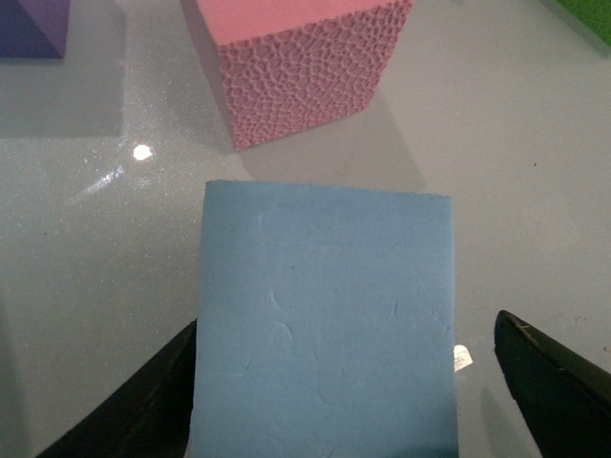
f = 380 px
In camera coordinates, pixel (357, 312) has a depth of 81 millimetres.
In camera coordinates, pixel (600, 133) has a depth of 177 millimetres.
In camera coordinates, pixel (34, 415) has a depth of 125 millimetres.
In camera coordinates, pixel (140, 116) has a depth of 156 millimetres.
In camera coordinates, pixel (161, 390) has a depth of 74 millimetres.
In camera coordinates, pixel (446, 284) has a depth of 84 millimetres.
